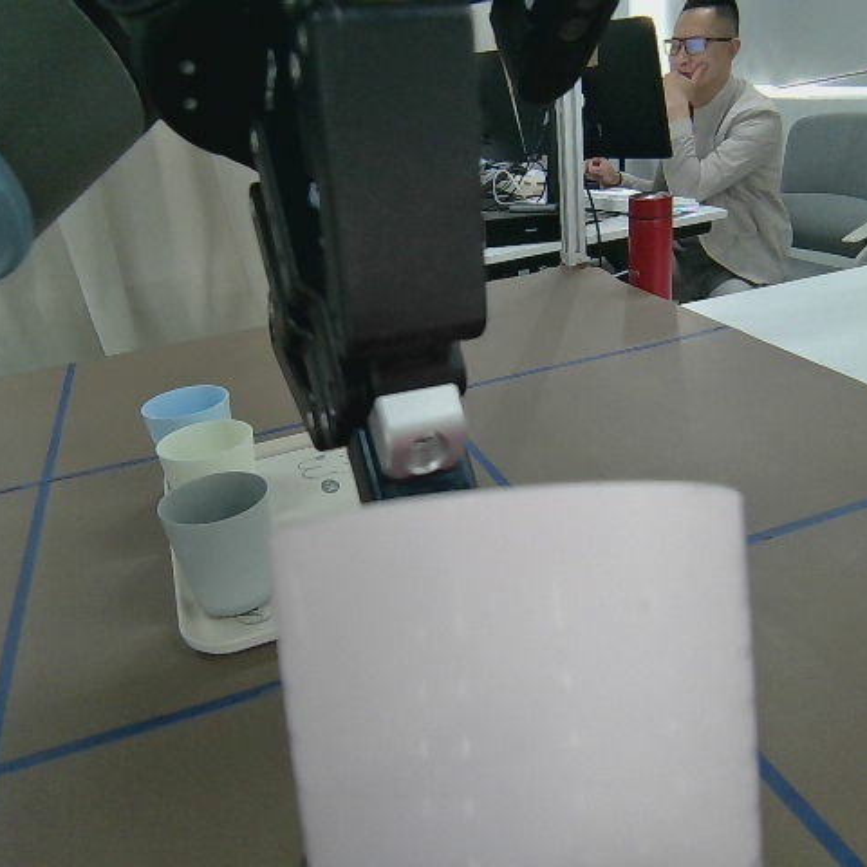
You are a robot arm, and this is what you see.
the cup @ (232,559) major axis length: 9.8 cm
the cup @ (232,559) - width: 6.6 cm
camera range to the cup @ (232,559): 56.1 cm
